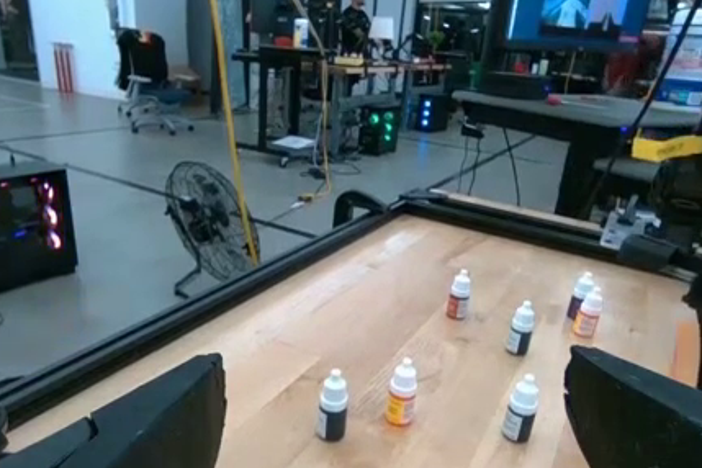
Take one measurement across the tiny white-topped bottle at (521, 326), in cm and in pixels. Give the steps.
Real size ≈ 4.8 cm
Edges: (515, 354), (527, 302)
Size in pixels = √((527 - 515)² + (354 - 302)²) = 53 px
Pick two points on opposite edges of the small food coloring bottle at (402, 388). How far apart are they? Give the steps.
Real size ≈ 4.5 cm
Edges: (397, 424), (408, 359)
Size in pixels = √((408 - 397)² + (424 - 359)²) = 66 px
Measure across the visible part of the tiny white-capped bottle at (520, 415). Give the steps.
Real size ≈ 4.8 cm
Edges: (513, 441), (531, 375)
Size in pixels = √((531 - 513)² + (441 - 375)²) = 68 px
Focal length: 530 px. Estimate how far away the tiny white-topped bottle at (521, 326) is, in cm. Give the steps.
Distance = focal length · real size / size in pixels = 530 · 4.8 / 53 = 48.0 cm
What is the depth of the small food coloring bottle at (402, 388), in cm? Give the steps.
Distance = focal length · real size / size in pixels = 530 · 4.5 / 66 = 36.1 cm
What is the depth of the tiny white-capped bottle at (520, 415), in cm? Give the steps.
Distance = focal length · real size / size in pixels = 530 · 4.8 / 68 = 37.4 cm
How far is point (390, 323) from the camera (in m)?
0.505
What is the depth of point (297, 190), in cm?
338.3
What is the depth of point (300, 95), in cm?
358.5
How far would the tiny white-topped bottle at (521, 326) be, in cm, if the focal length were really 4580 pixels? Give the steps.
Distance = focal length · real size / size in pixels = 4580 · 4.8 / 53 = 414.8 cm
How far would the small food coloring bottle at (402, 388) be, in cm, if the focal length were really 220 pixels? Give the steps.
Distance = focal length · real size / size in pixels = 220 · 4.5 / 66 = 15.0 cm
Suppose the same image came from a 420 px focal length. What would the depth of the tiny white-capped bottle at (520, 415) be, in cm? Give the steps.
Distance = focal length · real size / size in pixels = 420 · 4.8 / 68 = 29.6 cm
